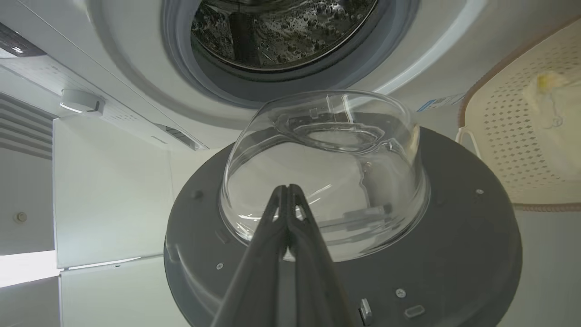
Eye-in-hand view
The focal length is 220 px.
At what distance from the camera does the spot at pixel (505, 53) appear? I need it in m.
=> 0.35 m
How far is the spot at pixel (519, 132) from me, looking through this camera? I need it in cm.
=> 42 cm
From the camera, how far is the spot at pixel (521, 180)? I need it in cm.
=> 40 cm
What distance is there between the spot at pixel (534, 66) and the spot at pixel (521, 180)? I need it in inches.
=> 8 in
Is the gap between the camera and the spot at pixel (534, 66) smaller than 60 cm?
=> yep
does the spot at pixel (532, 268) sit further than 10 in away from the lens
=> yep
